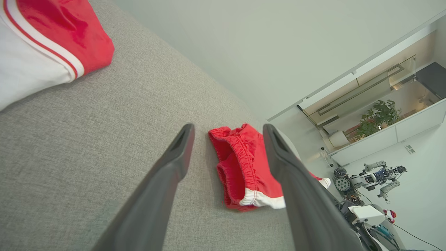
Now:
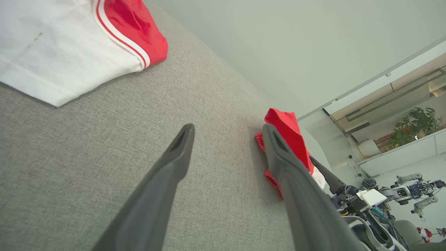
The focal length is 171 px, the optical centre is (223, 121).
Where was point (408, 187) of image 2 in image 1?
[374, 173]
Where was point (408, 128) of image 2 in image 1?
[373, 119]
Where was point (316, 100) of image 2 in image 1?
[289, 98]
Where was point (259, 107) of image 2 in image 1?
[228, 111]
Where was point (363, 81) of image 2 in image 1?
[331, 79]
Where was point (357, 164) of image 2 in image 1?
[329, 155]
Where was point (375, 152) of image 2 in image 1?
[344, 142]
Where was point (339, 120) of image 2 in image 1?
[312, 114]
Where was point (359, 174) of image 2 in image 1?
[331, 164]
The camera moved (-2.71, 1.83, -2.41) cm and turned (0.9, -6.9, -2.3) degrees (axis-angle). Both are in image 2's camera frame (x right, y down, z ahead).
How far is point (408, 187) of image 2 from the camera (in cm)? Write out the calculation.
In image 1: (374, 173)
Lens distortion: too large to triangulate
Estimated depth ≈ 214.2 cm
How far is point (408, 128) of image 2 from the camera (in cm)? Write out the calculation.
In image 1: (373, 119)
Lens distortion: too large to triangulate
Estimated depth ≈ 341.1 cm
